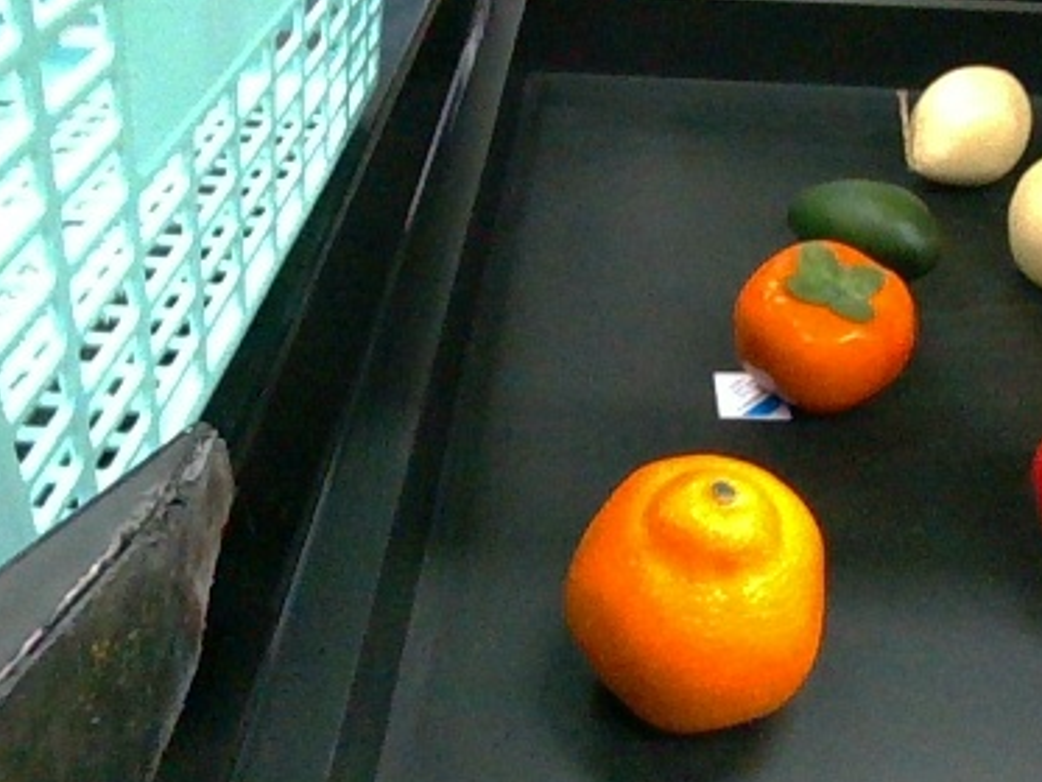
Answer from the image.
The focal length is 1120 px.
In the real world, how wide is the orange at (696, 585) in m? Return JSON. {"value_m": 0.095}
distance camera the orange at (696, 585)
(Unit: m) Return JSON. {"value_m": 0.388}
